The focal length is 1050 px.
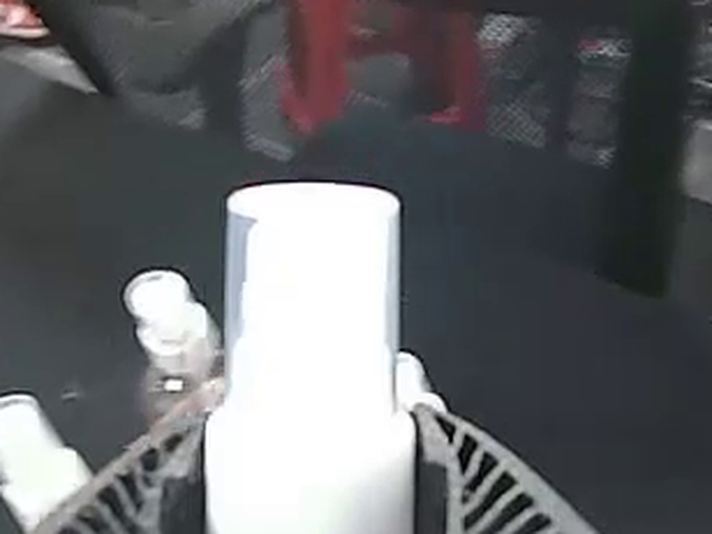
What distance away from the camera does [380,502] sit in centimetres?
12.0

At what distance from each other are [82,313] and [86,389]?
0.052 meters

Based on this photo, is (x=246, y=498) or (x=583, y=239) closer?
(x=246, y=498)

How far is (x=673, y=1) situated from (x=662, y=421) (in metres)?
0.183

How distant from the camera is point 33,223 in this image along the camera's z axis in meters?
0.585

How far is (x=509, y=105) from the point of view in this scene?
0.470 meters

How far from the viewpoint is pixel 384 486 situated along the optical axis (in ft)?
0.393

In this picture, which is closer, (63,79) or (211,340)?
(211,340)

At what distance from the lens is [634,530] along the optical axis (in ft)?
1.386

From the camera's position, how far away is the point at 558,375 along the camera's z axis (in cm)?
48.0

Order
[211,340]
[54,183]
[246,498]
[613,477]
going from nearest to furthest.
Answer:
1. [246,498]
2. [211,340]
3. [613,477]
4. [54,183]

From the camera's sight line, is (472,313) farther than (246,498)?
Yes

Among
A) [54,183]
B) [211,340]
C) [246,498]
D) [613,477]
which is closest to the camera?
[246,498]

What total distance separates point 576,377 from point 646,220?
3.46 inches

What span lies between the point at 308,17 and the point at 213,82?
0.106 m

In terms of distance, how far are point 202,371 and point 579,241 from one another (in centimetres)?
26.0

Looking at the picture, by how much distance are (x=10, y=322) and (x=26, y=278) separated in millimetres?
32

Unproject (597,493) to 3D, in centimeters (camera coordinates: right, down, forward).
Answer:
(10.0, 9.4, 43.6)

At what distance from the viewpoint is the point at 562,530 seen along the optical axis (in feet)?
0.344

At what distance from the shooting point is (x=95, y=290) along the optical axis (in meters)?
0.542

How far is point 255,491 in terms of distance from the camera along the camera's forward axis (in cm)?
11.7

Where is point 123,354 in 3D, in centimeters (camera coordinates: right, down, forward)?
(-11.3, 4.3, 50.8)

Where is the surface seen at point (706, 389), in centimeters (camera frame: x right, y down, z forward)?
(15.7, 5.5, 47.0)
